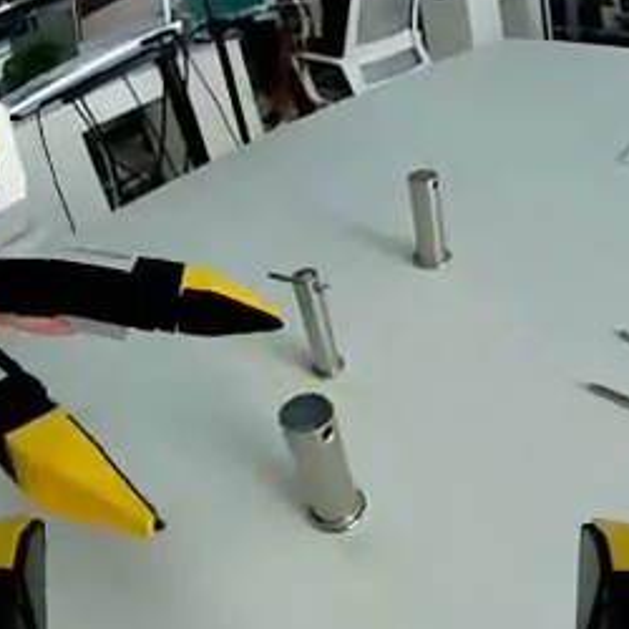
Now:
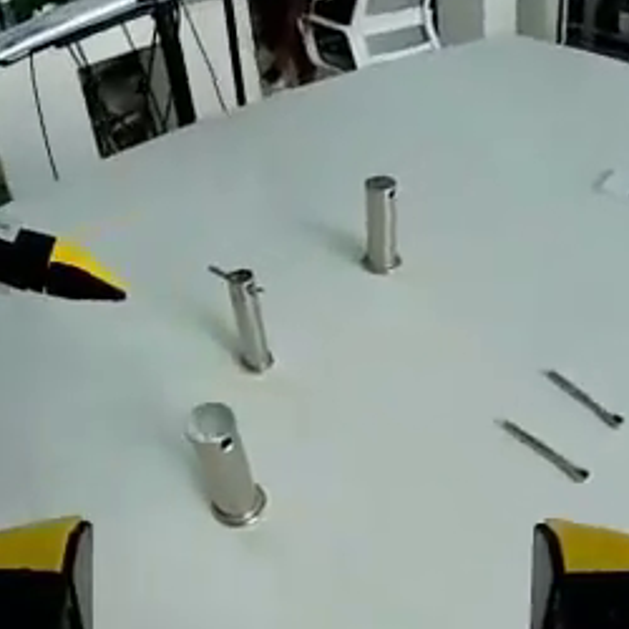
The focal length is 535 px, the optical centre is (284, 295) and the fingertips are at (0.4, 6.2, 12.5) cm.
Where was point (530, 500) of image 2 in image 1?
out of view
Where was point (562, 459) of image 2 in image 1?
out of view
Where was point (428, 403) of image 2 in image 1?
[509, 379]
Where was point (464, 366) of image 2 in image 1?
[535, 339]
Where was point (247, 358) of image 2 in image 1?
[317, 364]
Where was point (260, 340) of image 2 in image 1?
[329, 343]
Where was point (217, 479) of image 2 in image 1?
[315, 478]
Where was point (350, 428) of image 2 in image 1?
[437, 415]
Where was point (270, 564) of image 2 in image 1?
[372, 565]
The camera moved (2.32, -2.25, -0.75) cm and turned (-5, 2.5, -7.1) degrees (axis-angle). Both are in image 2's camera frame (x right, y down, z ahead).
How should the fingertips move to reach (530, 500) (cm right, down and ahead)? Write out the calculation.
In image 1: out of view, so can't triangulate
Depth by eye ≈ 21.2 cm
Right of the camera ≈ 11.2 cm
Down from the camera ≈ 9.3 cm
Offset = (right, down, depth) - fingertips = (11.2, 9.3, 21.2) - (0.4, 6.2, 12.5) = (10.8, 3.1, 8.7) cm
Between the fingers? no
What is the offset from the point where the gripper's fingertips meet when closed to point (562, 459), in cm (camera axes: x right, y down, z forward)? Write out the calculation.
In image 1: out of view, so can't triangulate
Depth by eye ≈ 22.4 cm
Right of the camera ≈ 13.4 cm
Down from the camera ≈ 7.9 cm
Offset = (right, down, depth) - fingertips = (13.4, 7.9, 22.4) - (0.4, 6.2, 12.5) = (13.0, 1.7, 9.9) cm
Between the fingers? no
